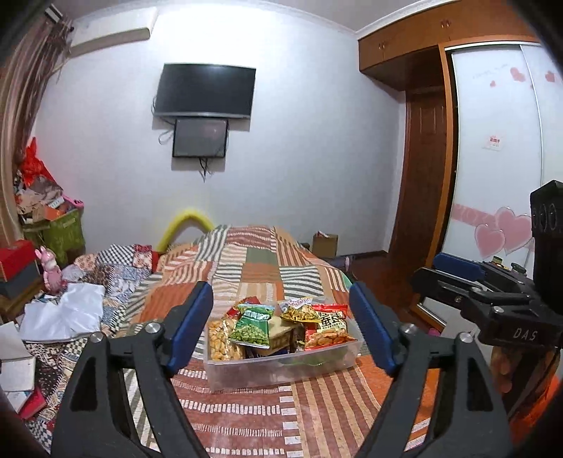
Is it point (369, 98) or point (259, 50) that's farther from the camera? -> point (369, 98)
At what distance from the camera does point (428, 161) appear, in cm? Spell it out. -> one hundred seventy-three centimetres
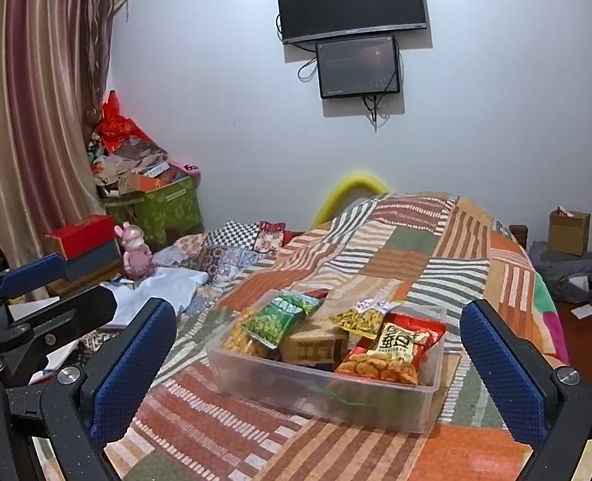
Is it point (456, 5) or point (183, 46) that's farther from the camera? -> point (183, 46)
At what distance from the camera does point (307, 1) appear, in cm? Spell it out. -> one hundred thirty-eight centimetres
